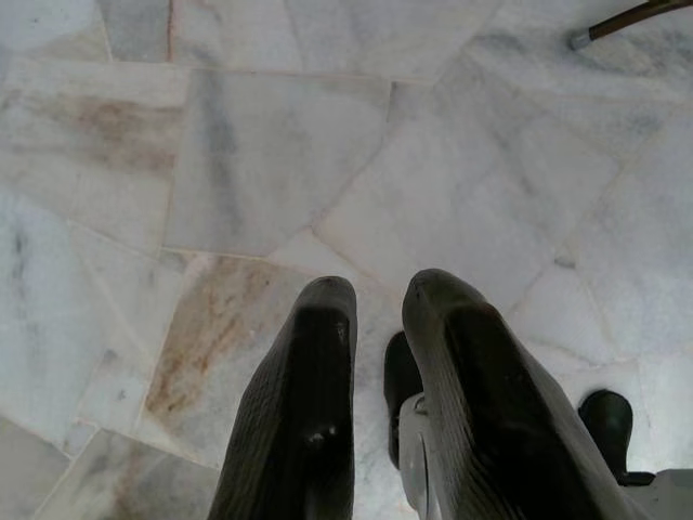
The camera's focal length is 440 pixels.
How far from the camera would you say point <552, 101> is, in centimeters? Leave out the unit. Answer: 71.1
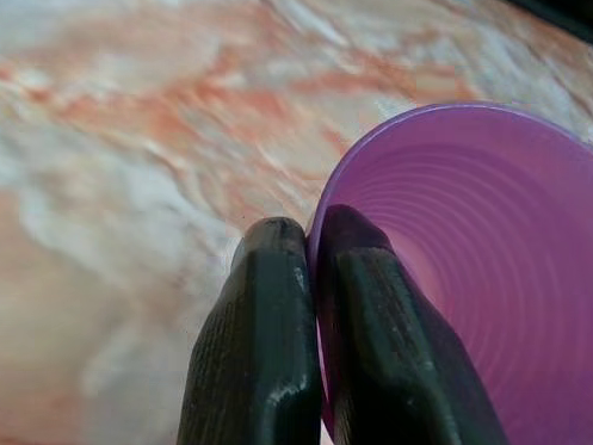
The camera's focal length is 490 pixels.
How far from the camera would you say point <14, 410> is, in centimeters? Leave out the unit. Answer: 14.8
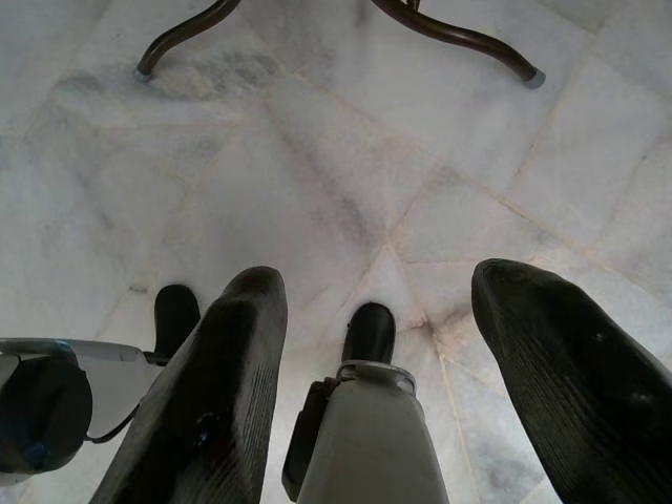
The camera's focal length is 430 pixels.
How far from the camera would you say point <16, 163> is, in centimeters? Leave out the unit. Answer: 73.1
